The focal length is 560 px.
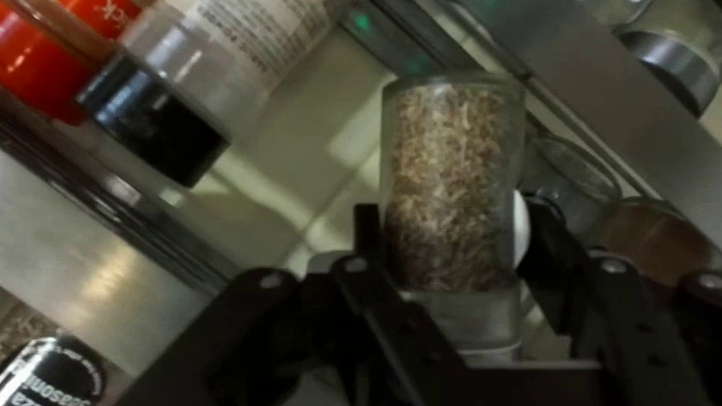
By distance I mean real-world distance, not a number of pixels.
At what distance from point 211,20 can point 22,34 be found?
2.23 inches

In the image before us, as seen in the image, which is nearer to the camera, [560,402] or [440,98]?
[560,402]

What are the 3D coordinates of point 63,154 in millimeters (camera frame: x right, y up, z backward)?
(-111, 18, -204)

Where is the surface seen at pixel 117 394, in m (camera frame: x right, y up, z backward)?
(-0.075, -0.059, -0.172)

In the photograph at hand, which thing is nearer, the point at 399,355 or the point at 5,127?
the point at 399,355

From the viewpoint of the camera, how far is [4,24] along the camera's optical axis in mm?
154

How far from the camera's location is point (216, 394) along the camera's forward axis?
90mm

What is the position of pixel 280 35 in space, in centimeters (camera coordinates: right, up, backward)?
(-2.3, 4.8, -15.7)

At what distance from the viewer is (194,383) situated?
0.089 metres

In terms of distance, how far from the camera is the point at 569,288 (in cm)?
13.6

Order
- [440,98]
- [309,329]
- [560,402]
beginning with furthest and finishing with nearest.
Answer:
[440,98], [309,329], [560,402]

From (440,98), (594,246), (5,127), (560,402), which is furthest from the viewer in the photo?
(594,246)

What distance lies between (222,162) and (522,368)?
0.154 metres

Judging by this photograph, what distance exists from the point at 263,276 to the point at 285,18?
0.078 meters

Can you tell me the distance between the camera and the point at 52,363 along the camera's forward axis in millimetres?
159

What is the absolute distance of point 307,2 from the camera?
15.8 cm

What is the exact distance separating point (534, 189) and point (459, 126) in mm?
75

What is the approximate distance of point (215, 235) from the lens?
0.222 m

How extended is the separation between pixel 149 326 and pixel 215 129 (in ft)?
0.188

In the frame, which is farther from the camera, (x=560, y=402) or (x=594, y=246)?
(x=594, y=246)

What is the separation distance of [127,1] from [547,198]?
0.517 ft

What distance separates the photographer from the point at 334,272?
0.123 meters

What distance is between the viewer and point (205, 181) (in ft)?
0.717
